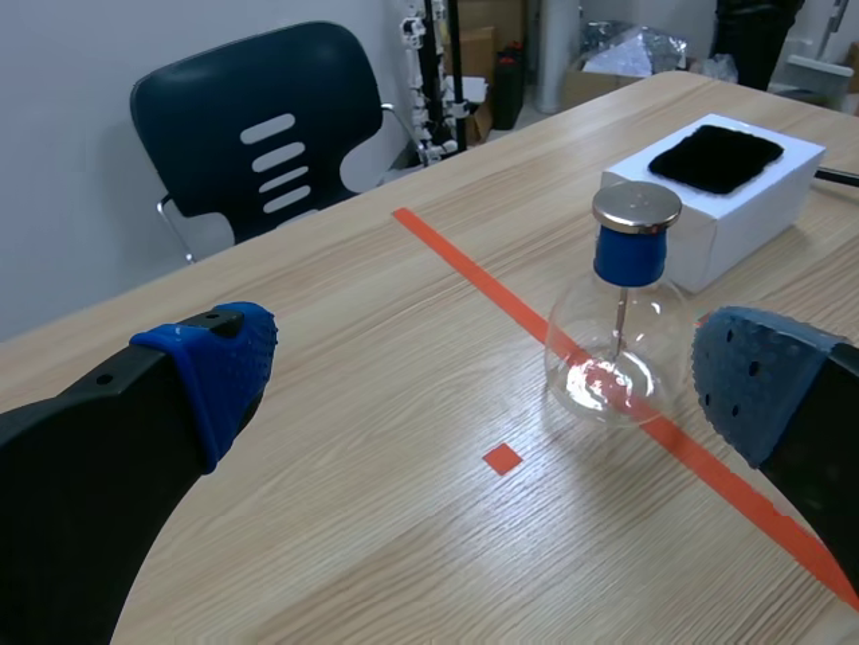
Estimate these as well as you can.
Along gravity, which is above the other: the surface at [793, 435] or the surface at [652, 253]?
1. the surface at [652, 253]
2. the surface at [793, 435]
2
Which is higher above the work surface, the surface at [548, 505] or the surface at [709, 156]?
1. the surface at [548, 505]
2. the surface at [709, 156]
2
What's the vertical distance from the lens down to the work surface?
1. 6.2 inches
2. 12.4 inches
2
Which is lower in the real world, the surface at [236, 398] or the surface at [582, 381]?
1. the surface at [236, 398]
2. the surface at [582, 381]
2
